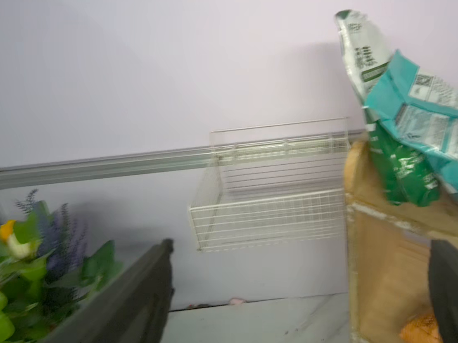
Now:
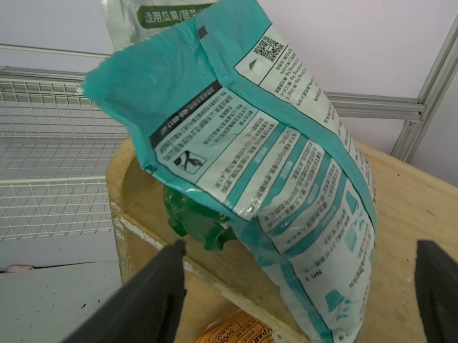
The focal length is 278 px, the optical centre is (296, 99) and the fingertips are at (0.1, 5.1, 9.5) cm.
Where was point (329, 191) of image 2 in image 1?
out of view
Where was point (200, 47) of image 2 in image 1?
[393, 85]
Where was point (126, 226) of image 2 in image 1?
[357, 209]
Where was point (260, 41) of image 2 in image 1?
[416, 78]
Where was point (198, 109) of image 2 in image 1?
[403, 115]
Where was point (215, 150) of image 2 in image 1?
[422, 131]
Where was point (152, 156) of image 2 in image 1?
[397, 134]
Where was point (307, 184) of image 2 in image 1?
out of view
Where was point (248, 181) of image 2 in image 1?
[449, 140]
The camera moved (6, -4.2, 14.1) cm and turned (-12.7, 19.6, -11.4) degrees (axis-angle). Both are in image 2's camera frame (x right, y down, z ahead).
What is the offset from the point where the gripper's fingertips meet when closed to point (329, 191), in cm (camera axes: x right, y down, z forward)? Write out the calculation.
Match in image 1: out of view, so can't triangulate
Estimated depth: about 14.4 cm
Right of the camera: about 1.7 cm
Down from the camera: about 4.5 cm
From the fingertips = (right, down, depth) - fingertips = (1.7, 4.5, 14.4) - (0.1, 5.1, 9.5) = (1.6, -0.6, 4.9) cm
Would the fingertips close on that exact spot? no
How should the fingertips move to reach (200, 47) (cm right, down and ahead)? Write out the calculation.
Match in image 1: (393, 85)
Lens distortion: small
Corrected for the turn = (393, 85) rotated by (12.7, -19.6, 11.4) degrees = (303, 34)
Parallax in x = 303 - 200 = 103 px
Pixels from centre = 303 - 296 = 7 px
Depth = (focal length * move right - pixels from centre * move ahead) / parallax = (278 * 6 - 7 * 14.1) / 103 = (1668 - 98.7) / 103 = 1569.3 / 103 = 15.2 cm
Right of the camera: about -5.3 cm
Down from the camera: about -2.6 cm
From the fingertips = (right, down, depth) - fingertips = (-5.3, -2.6, 15.2) - (0.1, 5.1, 9.5) = (-5.4, -7.7, 5.7) cm
Would the fingertips close on that exact spot? no
